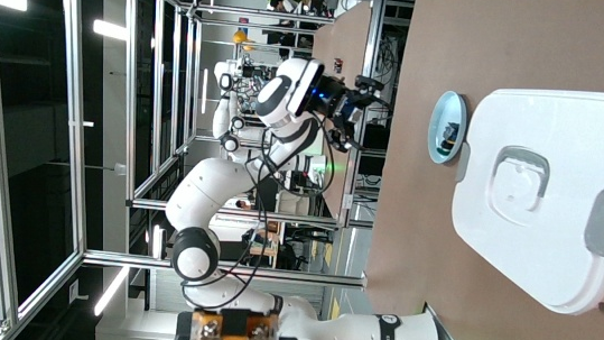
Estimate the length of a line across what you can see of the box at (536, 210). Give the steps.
True size ≈ 26.0 cm
Endpoints: (536, 90), (536, 300)
Size in the image = 300 - 90 = 210 px
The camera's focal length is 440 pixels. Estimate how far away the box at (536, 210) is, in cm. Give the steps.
Distance from the camera = focal length × true size / size in the image = 440 × 26.0 / 210 = 54.5 cm
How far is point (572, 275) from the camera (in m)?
0.46
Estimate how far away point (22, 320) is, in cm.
129.4
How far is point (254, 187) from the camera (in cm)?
107.7
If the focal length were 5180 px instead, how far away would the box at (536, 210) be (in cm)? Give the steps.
Distance from the camera = focal length × true size / size in the image = 5180 × 26.0 / 210 = 641.3 cm
